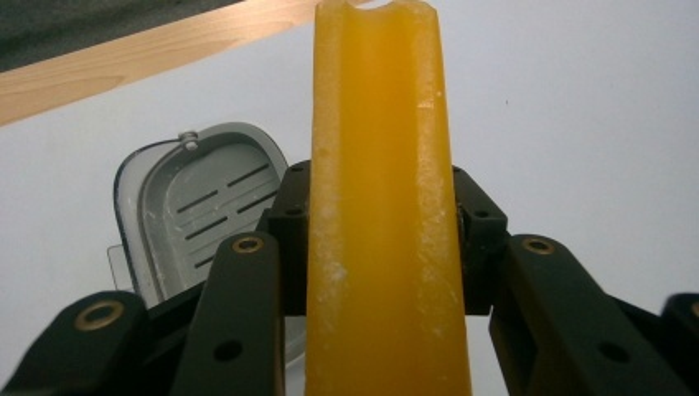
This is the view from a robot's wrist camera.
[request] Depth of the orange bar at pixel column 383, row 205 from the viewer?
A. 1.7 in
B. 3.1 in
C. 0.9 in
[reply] B.
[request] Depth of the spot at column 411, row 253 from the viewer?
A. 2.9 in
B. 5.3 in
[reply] A.
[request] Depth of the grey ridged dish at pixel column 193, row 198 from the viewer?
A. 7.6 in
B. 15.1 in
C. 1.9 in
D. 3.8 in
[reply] A.
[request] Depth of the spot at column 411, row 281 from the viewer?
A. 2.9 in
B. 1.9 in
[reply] A.
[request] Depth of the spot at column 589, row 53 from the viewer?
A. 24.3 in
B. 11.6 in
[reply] B.
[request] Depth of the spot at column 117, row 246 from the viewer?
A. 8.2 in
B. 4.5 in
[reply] A.
